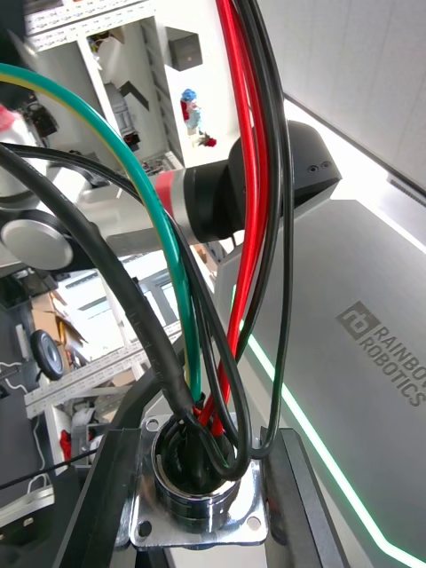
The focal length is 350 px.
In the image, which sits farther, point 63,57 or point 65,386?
point 65,386

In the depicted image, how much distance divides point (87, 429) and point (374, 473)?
3.33 metres

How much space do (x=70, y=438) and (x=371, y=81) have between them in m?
3.61

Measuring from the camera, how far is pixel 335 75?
2539mm

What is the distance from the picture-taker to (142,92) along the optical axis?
2.96 meters

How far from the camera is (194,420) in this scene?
90mm

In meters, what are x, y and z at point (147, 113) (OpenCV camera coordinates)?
(-0.557, -1.523, 3.105)

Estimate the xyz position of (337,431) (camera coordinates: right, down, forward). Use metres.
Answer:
(0.062, 0.072, 0.167)

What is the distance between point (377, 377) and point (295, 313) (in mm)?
57

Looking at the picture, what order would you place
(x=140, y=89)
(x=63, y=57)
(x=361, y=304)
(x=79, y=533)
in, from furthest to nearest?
(x=140, y=89) → (x=63, y=57) → (x=361, y=304) → (x=79, y=533)

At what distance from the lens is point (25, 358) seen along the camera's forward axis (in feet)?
8.75

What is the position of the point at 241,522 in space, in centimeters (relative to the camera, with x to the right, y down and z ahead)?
(0.8, 5.9, 8.5)

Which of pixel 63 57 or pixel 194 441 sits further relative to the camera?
pixel 63 57

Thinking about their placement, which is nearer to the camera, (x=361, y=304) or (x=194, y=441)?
(x=194, y=441)

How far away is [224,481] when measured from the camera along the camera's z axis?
8.8 cm

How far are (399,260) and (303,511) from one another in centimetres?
15.8

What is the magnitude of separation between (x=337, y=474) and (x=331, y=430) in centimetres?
1.9

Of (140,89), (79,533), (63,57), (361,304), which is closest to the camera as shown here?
(79,533)

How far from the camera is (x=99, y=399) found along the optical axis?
3.19 m

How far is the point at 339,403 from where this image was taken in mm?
173

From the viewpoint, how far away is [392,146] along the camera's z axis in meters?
2.34

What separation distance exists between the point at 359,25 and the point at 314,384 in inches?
107.17

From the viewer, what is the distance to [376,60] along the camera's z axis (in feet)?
7.06
